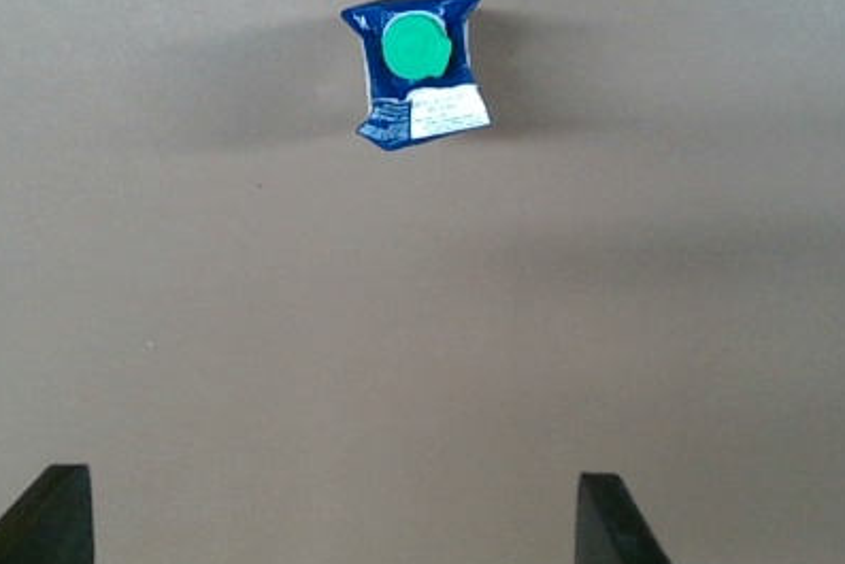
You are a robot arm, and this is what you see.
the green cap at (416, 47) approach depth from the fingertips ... 24.0 cm
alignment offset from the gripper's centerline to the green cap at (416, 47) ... 2.3 cm to the right, 11.7 cm up
